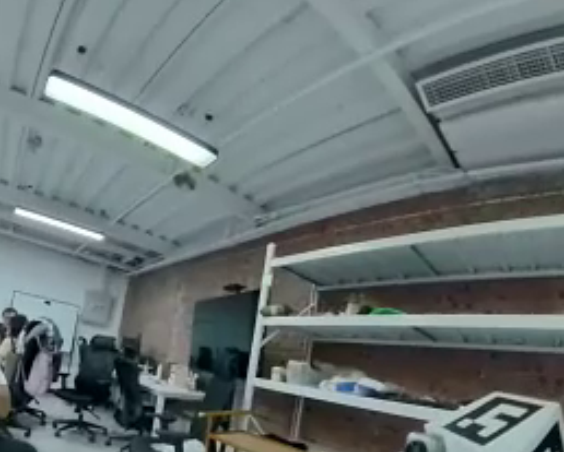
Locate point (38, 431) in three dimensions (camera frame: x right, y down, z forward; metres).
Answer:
(-2.545, 1.998, 2.372)

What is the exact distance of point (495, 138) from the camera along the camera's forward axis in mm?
1940

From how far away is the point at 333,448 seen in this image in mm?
2031

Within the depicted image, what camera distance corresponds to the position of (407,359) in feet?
6.71

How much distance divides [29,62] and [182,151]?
1.31m

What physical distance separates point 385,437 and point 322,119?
2.29 meters

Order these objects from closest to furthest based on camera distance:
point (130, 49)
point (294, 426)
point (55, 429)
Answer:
point (130, 49) → point (294, 426) → point (55, 429)

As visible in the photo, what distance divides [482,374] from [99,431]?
3.77m

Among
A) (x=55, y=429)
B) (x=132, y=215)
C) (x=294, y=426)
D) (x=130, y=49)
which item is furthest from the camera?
(x=132, y=215)

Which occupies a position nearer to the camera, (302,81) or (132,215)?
(302,81)

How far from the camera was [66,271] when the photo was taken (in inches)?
195.08

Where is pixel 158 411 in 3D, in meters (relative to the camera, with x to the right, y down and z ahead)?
(-1.132, 1.685, 2.563)

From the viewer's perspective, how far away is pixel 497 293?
1.88 metres

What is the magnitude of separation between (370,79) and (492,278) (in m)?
1.42

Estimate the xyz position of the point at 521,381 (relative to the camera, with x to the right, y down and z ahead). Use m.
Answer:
(1.387, 0.747, 1.565)

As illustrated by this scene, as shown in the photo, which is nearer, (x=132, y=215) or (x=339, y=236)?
(x=339, y=236)

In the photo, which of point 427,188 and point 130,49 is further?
point 427,188

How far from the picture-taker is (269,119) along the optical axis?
262.3 cm

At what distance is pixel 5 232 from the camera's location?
4.25m

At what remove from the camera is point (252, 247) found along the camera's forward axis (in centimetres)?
374.2

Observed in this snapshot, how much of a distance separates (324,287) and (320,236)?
52.7cm

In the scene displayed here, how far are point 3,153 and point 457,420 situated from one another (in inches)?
166.66

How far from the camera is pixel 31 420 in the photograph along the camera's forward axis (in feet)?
8.64
